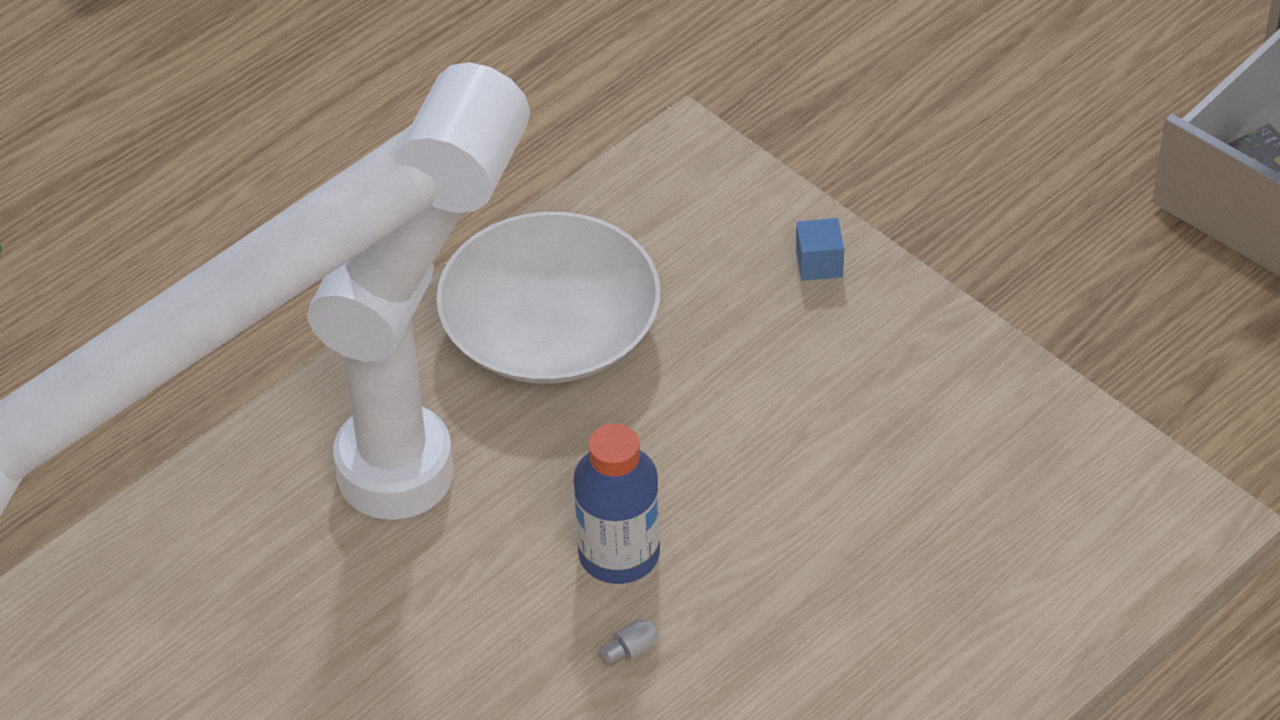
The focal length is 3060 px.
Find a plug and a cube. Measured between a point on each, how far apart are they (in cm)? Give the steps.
Plug: pixel (629, 642), depth ≈ 183.4 cm
Cube: pixel (819, 249), depth ≈ 202.4 cm
Offset across the image ≈ 27.3 cm
Depth offset = 202.4 - 183.4 = 19.0 cm
Total distance = √(offset across the image² + depth offset²) = √(27.3² + 19.0²) = 33.3 cm
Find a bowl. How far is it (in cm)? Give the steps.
Pixel: (548, 296)
Edge pixels: (437, 297), (659, 297)
Size in the image = 659 - 437 = 222 px
Actual size ≈ 14.5 cm
Distance from the camera = focal length × actual size / size in the image = 3060 × 14.5 / 222 = 199.9 cm
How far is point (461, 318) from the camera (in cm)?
200.5
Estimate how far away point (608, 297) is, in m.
2.029
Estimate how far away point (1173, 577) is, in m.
1.879
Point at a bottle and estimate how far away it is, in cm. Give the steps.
Pixel: (617, 507)
Edge pixels: (575, 506), (658, 501)
Size in the image = √((658 - 575)² + (506 - 501)²) = 83 px
Actual size ≈ 5.0 cm
Distance from the camera = focal length × actual size / size in the image = 3060 × 5.0 / 83 = 184.3 cm
